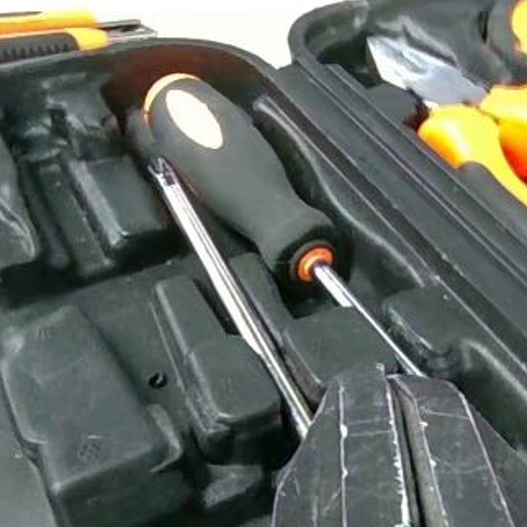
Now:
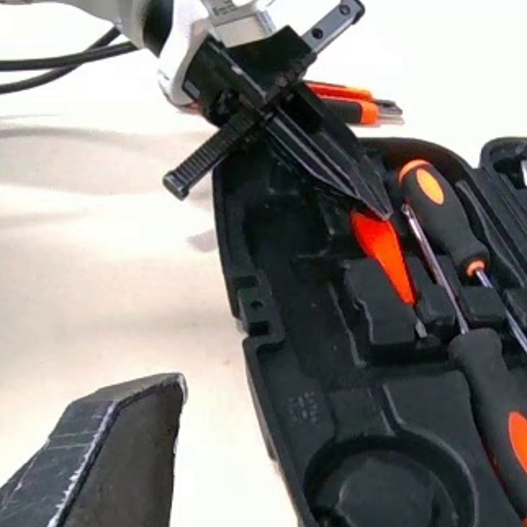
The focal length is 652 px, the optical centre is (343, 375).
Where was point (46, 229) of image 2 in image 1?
out of view
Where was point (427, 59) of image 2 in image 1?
out of view
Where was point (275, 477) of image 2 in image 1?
out of view
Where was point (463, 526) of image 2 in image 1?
out of view
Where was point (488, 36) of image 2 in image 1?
out of view
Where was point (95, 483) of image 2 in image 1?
on the gripper
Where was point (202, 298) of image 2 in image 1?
out of view
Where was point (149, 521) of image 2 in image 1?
on the gripper
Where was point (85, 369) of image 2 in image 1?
out of view
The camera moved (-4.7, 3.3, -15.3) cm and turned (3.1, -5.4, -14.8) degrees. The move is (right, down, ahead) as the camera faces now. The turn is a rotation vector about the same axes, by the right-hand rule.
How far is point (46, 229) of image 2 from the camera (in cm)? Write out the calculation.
In image 1: out of view, so can't triangulate
Estimated depth ≈ 29.2 cm
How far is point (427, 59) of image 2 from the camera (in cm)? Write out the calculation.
In image 1: out of view, so can't triangulate
Estimated depth ≈ 46.3 cm
